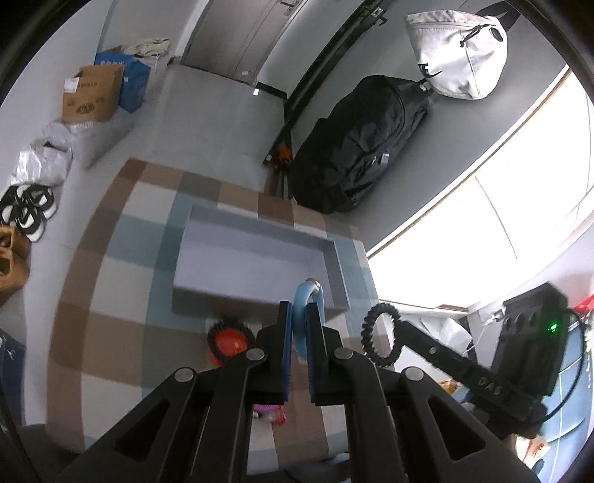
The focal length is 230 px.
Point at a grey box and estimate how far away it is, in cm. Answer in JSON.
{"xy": [238, 263], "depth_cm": 27.3}
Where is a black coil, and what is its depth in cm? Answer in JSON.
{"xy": [368, 324], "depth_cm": 15.5}
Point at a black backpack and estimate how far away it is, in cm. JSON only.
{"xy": [349, 148], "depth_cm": 47.9}
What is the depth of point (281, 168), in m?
1.156
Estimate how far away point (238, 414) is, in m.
0.050
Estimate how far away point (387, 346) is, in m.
0.324
